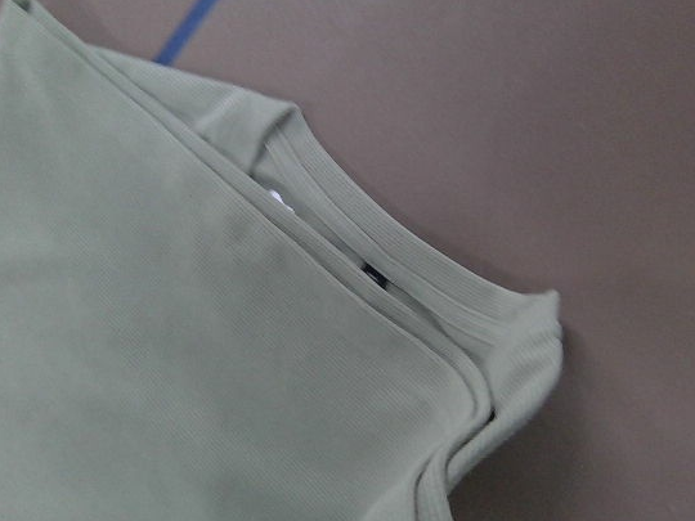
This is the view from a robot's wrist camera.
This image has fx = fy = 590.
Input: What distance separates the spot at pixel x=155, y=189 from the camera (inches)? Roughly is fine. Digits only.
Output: 12
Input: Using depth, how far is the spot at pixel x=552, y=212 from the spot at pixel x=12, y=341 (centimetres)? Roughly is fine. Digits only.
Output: 30
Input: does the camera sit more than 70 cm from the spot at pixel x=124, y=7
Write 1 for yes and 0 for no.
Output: 0
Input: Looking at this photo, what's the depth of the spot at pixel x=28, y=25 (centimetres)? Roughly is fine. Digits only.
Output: 34
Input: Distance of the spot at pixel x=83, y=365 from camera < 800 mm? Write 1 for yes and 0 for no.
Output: 1
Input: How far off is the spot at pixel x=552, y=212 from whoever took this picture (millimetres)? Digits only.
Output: 269
